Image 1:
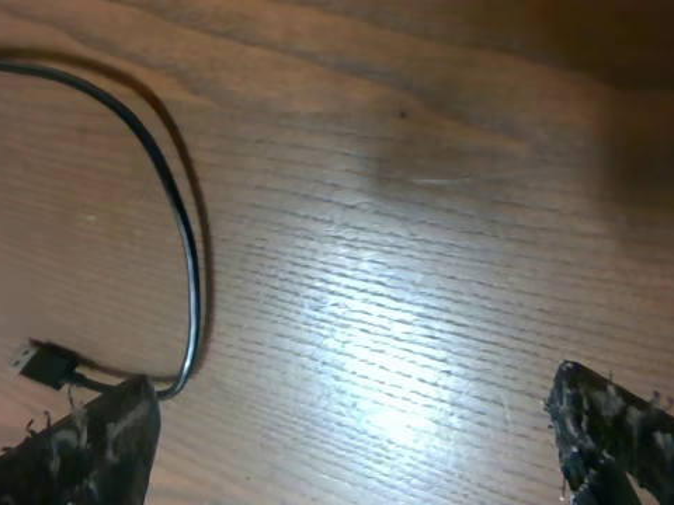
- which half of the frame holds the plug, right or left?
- Left
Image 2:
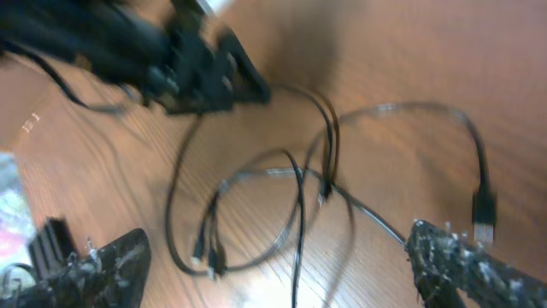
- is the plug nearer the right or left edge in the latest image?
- Right
